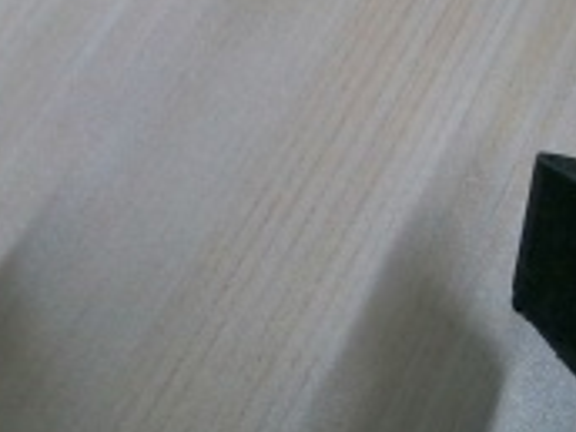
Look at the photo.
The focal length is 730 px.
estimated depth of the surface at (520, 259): 4.3 inches
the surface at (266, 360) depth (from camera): 4.3 inches
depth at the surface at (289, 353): 4.4 inches
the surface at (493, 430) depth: 4.4 inches
